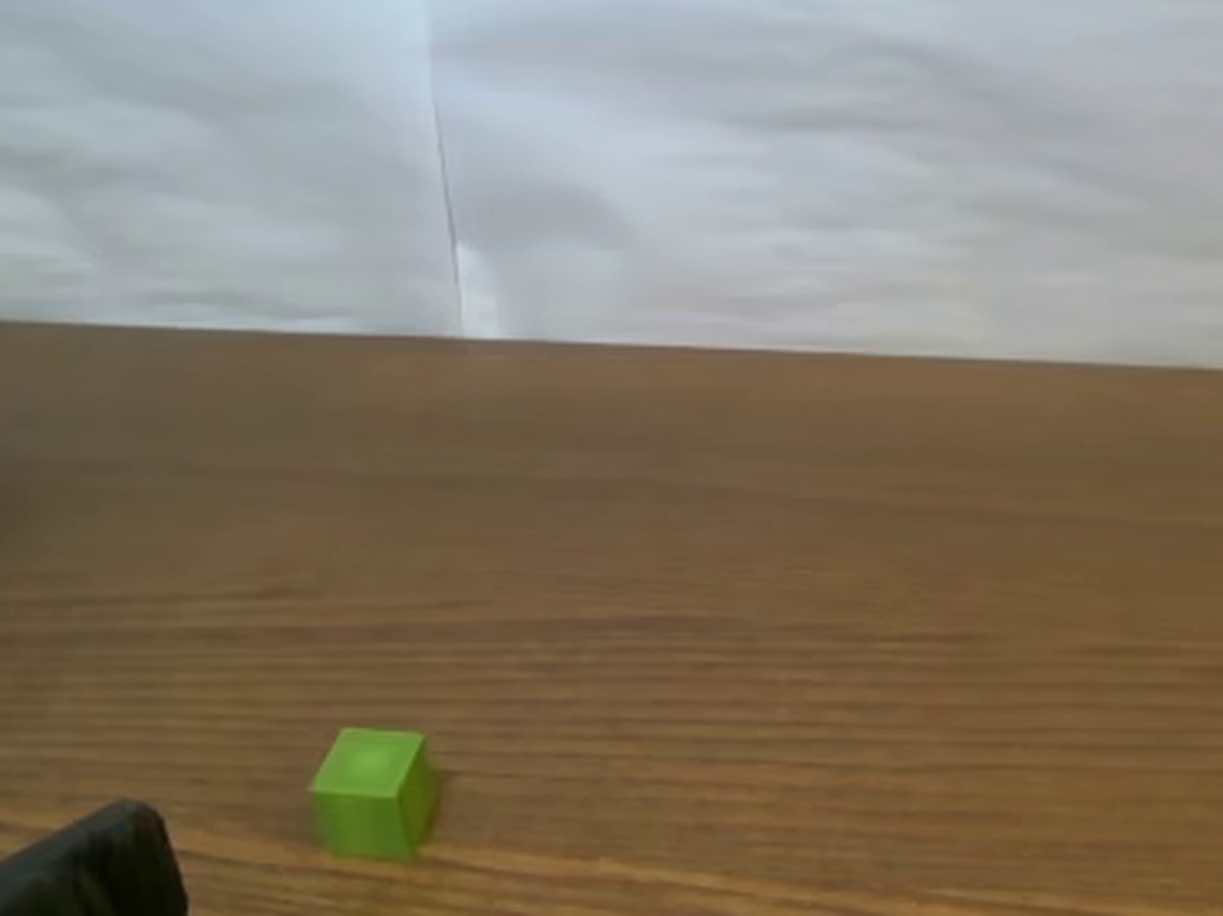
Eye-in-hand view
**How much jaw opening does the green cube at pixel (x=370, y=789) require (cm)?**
3.5

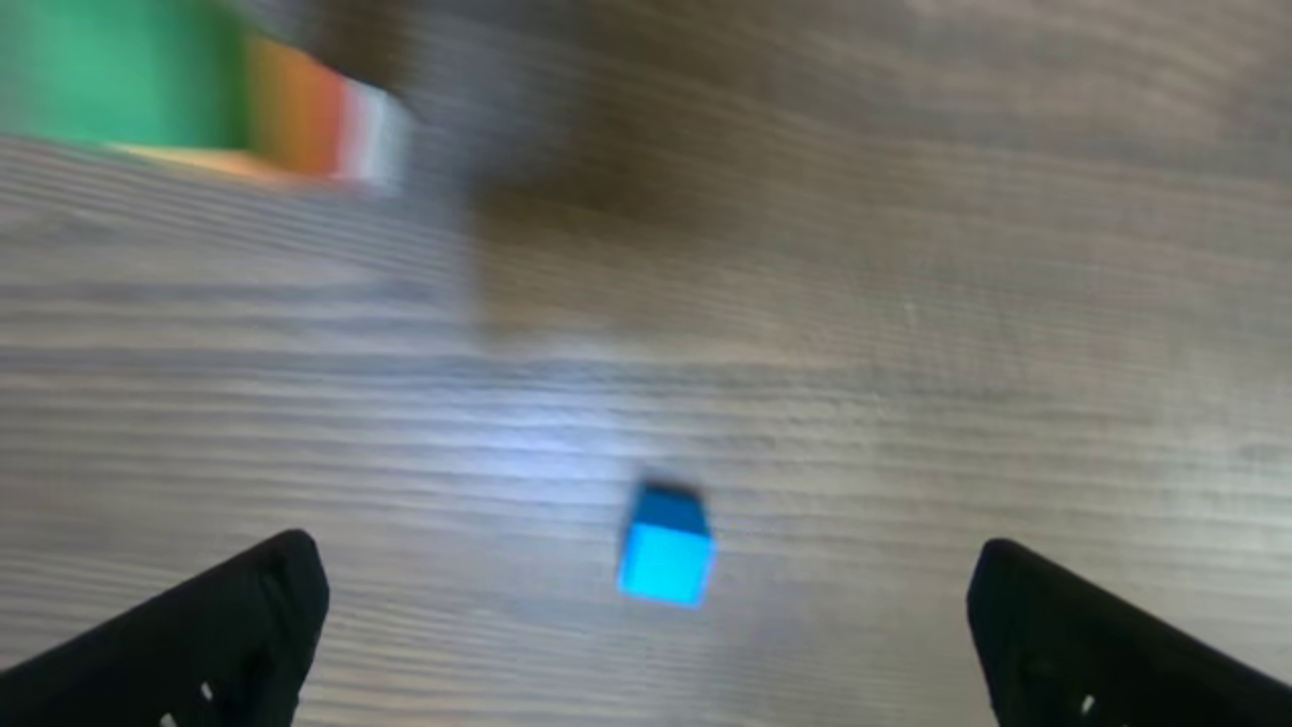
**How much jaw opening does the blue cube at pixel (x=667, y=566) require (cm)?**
2.9

